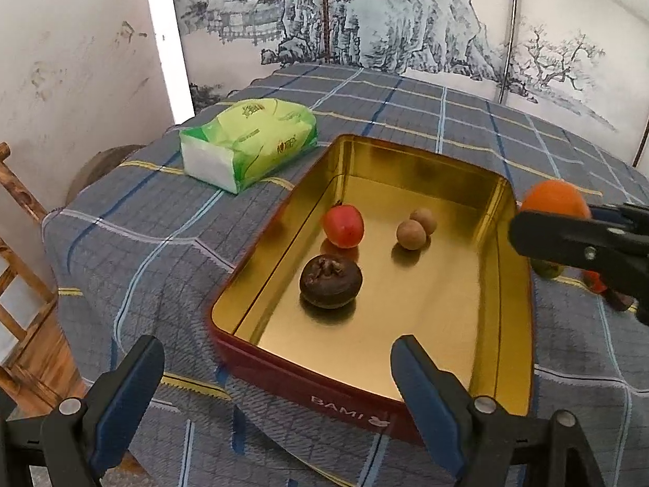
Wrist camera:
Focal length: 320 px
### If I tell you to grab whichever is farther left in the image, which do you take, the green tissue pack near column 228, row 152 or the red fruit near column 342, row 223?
the green tissue pack

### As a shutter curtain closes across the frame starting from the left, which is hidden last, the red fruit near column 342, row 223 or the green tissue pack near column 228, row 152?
the red fruit

